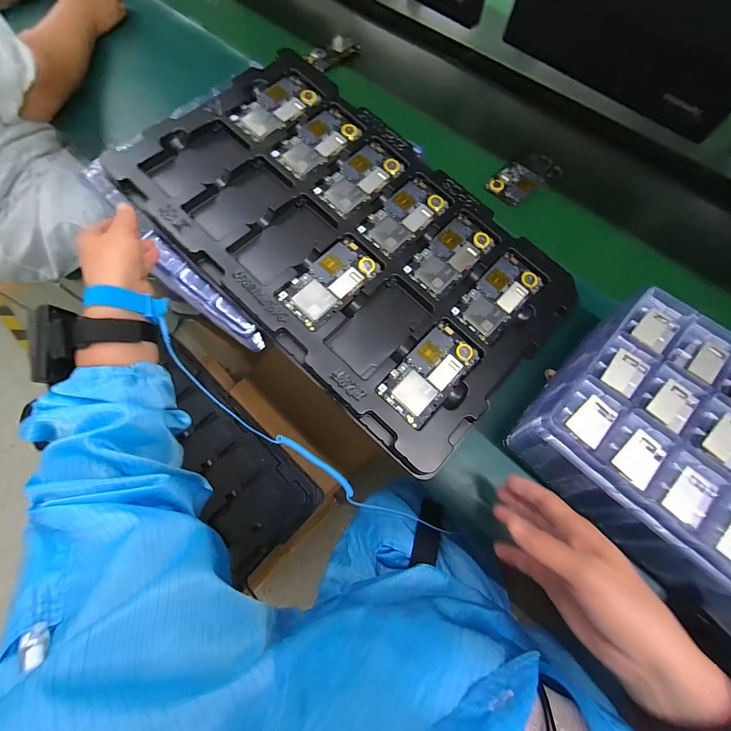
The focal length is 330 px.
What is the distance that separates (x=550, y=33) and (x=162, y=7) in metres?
0.788

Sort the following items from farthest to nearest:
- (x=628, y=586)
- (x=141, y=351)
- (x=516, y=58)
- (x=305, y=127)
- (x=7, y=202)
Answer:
1. (x=516, y=58)
2. (x=7, y=202)
3. (x=305, y=127)
4. (x=141, y=351)
5. (x=628, y=586)

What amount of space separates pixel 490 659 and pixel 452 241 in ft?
1.416

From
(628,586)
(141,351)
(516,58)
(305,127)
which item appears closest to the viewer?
(628,586)

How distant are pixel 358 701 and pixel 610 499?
0.863 feet

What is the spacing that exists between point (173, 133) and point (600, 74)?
69.2cm

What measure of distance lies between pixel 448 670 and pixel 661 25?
0.831 metres

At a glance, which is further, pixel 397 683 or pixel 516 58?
pixel 516 58

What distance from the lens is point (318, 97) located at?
1.613 feet

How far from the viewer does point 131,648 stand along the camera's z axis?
17.3 centimetres

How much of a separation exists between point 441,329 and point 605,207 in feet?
2.041

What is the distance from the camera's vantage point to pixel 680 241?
0.638m

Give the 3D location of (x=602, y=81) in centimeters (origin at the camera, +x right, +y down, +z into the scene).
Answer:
(40.4, -48.3, 56.3)

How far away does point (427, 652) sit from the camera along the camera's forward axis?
0.688 ft

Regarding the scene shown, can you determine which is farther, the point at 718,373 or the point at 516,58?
the point at 516,58

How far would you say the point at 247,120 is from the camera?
18.60 inches

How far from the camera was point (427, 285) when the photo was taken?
0.435 metres

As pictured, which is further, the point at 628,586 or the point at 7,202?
the point at 7,202

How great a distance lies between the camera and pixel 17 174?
2.071ft

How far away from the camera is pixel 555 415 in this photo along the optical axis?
0.309 meters

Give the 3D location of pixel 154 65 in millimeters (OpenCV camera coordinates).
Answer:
(-424, -604, 666)

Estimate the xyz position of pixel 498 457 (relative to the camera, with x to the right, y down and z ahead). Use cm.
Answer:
(15.8, 11.0, 39.3)

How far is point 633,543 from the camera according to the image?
1.095 feet
